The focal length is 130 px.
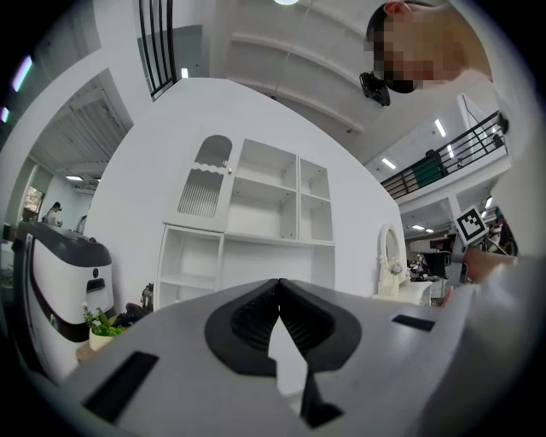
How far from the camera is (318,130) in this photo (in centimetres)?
159.6

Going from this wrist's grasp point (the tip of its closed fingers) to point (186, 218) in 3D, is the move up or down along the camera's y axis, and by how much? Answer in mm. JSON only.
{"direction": "up", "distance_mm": 51}

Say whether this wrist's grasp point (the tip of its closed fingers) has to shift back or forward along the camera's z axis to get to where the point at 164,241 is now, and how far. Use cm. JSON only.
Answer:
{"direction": "forward", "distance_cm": 36.1}

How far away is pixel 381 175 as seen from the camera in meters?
4.43

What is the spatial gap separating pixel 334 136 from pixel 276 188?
491.8 centimetres

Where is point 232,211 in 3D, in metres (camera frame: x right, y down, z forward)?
(-0.313, -0.044, 0.879)

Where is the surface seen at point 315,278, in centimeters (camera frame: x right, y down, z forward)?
(30.3, 48.4, 93.8)

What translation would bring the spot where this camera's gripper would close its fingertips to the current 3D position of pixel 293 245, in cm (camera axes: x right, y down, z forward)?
(10.5, 14.3, 77.4)

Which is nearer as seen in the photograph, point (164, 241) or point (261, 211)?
point (164, 241)

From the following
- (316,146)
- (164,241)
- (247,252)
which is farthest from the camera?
(316,146)

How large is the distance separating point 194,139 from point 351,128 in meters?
5.90

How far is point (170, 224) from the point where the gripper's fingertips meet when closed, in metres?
0.64

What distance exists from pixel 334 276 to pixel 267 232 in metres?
0.56

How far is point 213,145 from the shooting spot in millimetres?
677

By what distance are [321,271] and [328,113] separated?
552.9cm

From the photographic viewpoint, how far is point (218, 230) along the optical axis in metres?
0.57

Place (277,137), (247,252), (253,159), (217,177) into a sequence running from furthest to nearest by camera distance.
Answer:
(277,137) > (253,159) > (247,252) > (217,177)

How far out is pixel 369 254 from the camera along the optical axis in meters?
1.23

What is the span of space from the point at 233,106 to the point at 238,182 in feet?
4.13

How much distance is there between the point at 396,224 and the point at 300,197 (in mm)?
2010

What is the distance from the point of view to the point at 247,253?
88.0cm

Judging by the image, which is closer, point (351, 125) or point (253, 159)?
point (253, 159)

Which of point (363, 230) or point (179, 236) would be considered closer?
point (179, 236)

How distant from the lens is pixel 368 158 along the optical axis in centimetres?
417.8

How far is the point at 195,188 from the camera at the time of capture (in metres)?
0.58

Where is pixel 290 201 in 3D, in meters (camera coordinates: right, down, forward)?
(0.093, -0.113, 0.872)

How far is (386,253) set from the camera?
122.7cm
